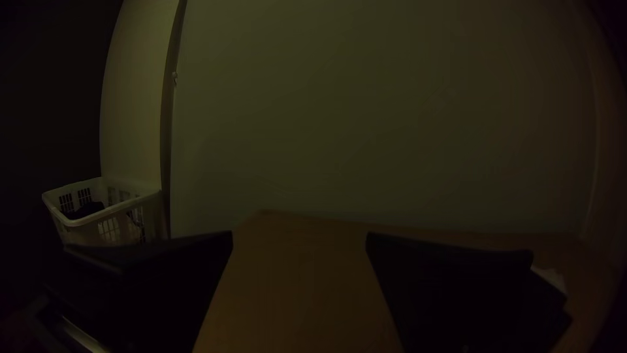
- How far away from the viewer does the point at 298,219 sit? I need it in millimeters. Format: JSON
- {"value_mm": 576}
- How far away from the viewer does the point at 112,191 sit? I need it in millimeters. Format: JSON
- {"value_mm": 820}
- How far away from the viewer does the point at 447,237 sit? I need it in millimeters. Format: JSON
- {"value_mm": 475}
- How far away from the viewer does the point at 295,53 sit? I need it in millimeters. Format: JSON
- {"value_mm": 545}
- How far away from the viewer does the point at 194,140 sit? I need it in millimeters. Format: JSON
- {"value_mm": 654}
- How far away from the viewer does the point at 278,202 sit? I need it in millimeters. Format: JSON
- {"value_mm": 630}
